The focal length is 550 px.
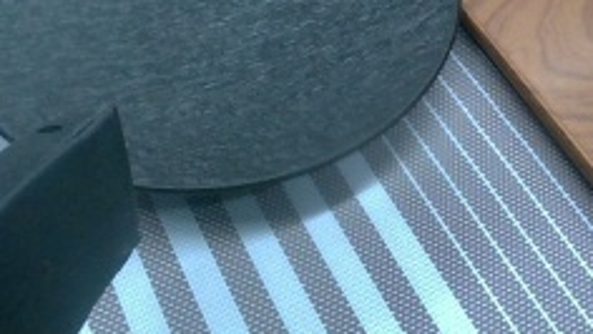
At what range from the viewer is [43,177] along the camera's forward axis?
0.242 feet

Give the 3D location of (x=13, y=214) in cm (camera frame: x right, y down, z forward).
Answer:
(-3.3, 0.6, 6.9)

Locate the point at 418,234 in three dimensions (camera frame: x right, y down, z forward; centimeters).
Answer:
(4.6, 2.5, 19.9)

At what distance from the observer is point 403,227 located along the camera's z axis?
201mm

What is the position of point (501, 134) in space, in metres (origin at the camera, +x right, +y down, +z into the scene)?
(0.085, -0.014, 0.218)

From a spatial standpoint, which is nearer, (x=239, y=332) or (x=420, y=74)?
(x=239, y=332)

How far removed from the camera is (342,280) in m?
0.192

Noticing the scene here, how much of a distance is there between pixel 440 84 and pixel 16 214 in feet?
0.637

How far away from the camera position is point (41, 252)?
74 millimetres

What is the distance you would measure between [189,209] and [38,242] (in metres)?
0.137

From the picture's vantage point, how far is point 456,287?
18.8 centimetres

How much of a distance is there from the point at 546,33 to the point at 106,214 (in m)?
0.220

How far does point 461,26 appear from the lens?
246 millimetres

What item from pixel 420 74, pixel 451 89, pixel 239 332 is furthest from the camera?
pixel 451 89

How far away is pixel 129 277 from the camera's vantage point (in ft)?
0.649

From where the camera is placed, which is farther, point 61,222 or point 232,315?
point 232,315

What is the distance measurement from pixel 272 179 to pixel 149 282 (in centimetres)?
5.6

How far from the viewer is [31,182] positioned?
72mm

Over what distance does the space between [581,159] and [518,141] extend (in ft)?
0.086

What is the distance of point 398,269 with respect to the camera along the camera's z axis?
193 mm

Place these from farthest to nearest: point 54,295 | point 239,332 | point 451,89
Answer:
point 451,89
point 239,332
point 54,295

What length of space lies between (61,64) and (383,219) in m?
0.139

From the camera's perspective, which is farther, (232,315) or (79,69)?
(79,69)
